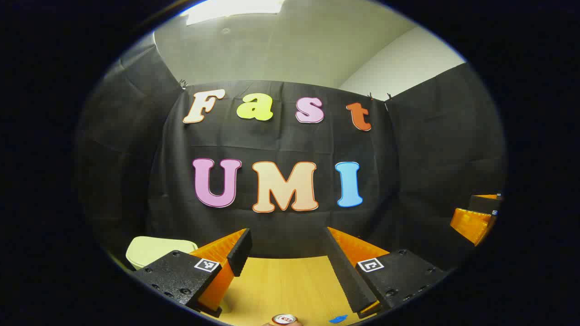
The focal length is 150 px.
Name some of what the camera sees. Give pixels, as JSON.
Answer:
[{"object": "pale green garbage bin", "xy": [153, 251]}, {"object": "pop can", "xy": [284, 319]}, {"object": "blue scrap", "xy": [337, 319]}, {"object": "wooden table", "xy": [280, 282]}]

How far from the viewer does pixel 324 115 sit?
2.753 ft

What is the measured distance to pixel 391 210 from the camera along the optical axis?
0.67 metres

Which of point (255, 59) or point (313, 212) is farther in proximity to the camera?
point (255, 59)

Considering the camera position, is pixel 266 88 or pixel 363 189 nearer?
pixel 363 189

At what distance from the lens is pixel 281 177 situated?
2.363ft

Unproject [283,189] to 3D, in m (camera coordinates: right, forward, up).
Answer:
(-0.032, 0.706, -0.152)

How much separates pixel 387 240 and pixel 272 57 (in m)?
2.30

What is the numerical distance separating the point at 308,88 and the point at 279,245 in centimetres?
114.6

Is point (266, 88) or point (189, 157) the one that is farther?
point (266, 88)

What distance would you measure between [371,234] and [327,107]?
93.5 cm

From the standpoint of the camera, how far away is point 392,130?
78.1cm

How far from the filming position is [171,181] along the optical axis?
0.65 meters

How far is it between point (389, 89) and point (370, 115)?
0.44 metres

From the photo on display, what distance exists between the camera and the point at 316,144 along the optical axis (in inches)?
30.93

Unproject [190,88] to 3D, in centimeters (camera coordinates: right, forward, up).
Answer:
(-80.2, 80.4, 68.2)

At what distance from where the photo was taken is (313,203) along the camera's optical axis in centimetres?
70.0

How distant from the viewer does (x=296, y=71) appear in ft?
5.08
